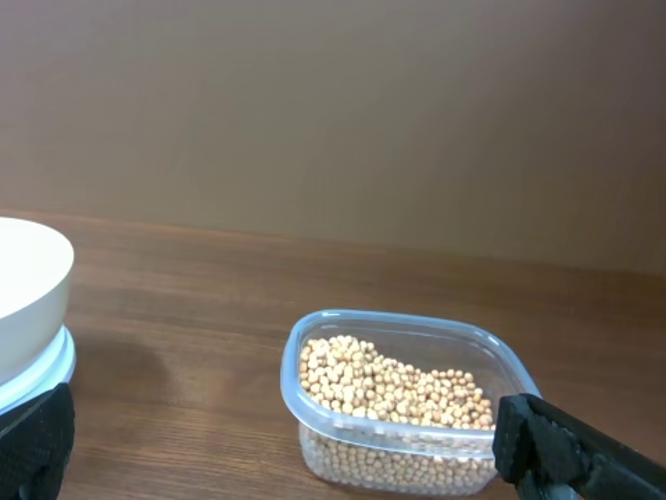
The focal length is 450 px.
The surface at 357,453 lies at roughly 263 mm from the camera.
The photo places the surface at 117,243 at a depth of 548 mm.
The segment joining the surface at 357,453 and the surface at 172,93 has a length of 474 mm.
